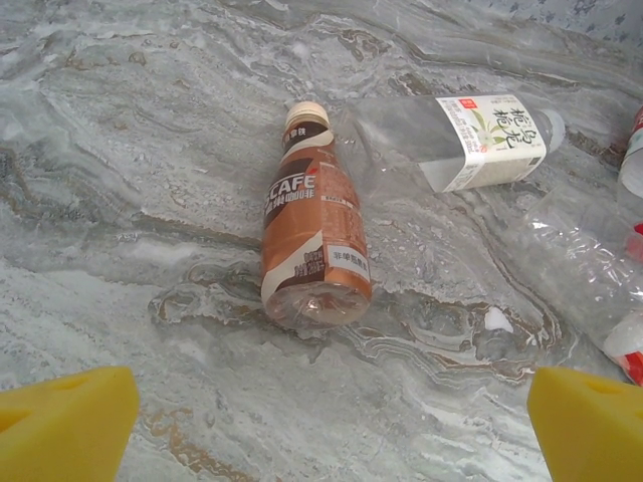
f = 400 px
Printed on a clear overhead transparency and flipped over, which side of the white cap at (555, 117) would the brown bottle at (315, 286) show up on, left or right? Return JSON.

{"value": "right"}

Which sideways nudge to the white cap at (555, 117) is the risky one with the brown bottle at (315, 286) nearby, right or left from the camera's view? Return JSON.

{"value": "left"}

